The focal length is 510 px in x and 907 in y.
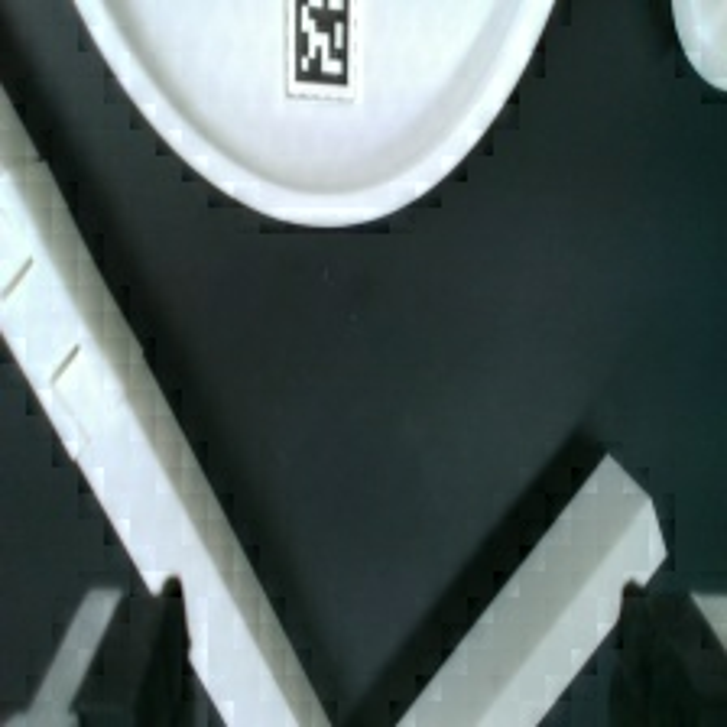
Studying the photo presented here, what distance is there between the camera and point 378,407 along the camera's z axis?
22.2cm

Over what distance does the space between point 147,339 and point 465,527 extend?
5.74 inches

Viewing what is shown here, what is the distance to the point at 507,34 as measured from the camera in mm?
204

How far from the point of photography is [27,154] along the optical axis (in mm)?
172

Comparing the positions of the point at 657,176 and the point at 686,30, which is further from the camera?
the point at 657,176

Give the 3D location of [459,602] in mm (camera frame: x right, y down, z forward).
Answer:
(43, 66, 246)

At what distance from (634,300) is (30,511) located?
0.26m

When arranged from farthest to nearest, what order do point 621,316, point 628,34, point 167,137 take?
point 621,316
point 628,34
point 167,137

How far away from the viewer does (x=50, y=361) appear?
0.16 metres

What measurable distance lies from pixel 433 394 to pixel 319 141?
0.08m

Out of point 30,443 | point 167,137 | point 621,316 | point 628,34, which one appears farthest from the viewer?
point 621,316

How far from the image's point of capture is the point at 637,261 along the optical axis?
239mm

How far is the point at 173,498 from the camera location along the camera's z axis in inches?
7.17

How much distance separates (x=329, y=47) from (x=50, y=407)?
118 millimetres

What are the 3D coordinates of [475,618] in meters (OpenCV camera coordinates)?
(0.052, 0.071, 0.249)

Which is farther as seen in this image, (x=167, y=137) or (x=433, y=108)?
(x=433, y=108)

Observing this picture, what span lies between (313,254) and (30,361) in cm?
9.8

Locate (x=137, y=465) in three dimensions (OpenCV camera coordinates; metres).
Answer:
(-0.079, 0.021, 0.176)

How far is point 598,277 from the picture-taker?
23.6cm

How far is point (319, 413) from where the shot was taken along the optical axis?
21.7 cm

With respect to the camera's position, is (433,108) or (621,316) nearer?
(433,108)

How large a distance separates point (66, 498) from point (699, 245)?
0.28m

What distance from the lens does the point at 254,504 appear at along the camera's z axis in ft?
0.71
